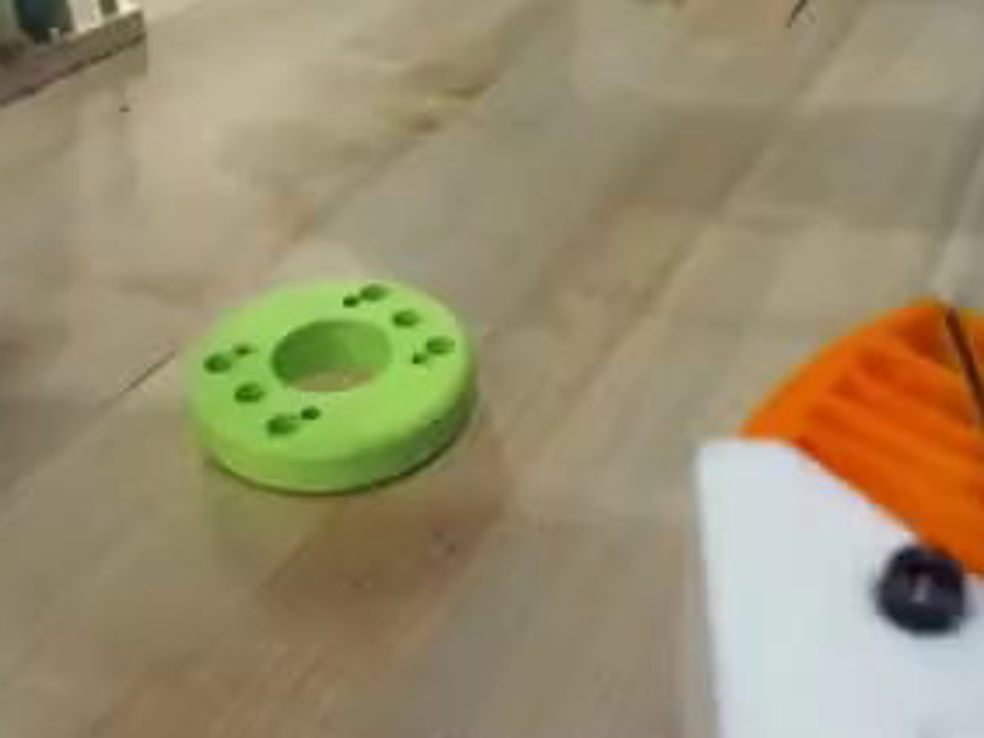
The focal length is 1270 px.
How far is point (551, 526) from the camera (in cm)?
37.8
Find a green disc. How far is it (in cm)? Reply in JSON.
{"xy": [337, 365], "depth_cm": 42.6}
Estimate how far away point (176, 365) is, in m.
0.432
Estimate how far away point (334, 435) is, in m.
0.380
